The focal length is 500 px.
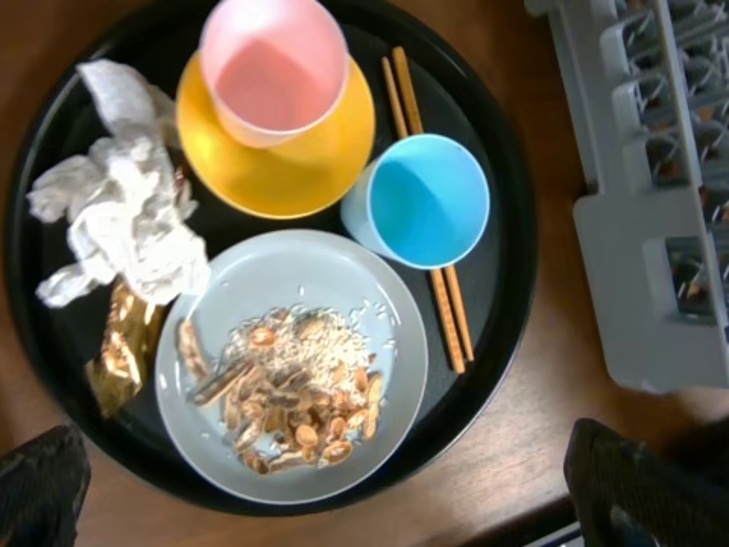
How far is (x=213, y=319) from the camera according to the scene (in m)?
0.330

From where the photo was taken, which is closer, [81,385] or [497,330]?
[81,385]

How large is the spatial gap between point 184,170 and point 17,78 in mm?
114

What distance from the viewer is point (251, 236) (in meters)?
0.339

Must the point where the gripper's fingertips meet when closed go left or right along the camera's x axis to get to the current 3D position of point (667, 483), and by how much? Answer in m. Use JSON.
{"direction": "right", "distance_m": 0.050}

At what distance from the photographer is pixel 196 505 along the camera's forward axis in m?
0.320

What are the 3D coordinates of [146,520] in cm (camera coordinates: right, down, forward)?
(-15.0, 17.0, 32.7)

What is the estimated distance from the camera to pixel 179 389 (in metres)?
0.321

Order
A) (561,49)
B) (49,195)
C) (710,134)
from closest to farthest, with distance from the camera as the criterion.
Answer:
1. (49,195)
2. (561,49)
3. (710,134)

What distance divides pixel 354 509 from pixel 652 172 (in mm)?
329

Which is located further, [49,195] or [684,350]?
[684,350]

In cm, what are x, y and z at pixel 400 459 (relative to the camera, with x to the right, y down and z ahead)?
(2.6, 14.0, 37.4)

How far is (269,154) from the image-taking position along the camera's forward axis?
0.327 m

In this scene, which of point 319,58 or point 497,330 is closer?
point 319,58

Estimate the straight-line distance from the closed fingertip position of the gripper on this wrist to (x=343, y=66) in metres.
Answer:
0.223

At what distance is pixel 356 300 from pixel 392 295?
0.088 feet

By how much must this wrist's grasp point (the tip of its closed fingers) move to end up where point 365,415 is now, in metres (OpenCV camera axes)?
(0.008, 0.071, 0.268)

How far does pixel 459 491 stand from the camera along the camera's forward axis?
0.405 metres

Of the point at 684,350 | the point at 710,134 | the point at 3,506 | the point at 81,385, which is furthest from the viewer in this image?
the point at 710,134

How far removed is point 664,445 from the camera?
1.537 ft

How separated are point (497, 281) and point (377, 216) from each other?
4.50 inches

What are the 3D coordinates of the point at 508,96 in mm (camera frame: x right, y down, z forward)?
(114, -141, 401)

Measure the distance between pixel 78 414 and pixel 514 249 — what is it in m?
0.332

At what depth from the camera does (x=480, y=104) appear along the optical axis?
0.371 metres

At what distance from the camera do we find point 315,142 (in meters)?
0.330

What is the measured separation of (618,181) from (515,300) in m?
0.115

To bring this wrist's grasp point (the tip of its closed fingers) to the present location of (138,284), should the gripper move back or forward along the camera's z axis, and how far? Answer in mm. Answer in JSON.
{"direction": "forward", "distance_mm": 186}
